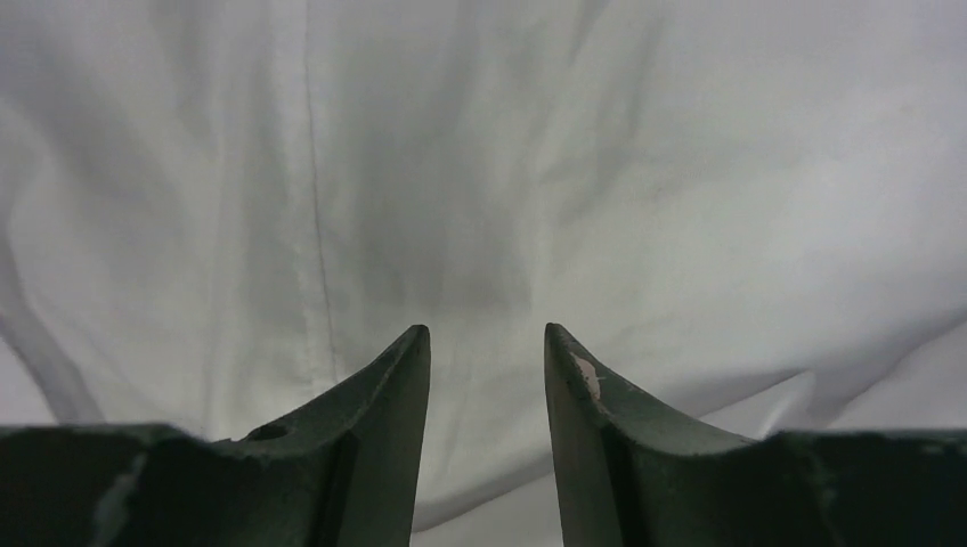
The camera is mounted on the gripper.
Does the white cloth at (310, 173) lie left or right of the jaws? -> Left
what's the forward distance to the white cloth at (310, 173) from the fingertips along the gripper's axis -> Roughly 29 mm
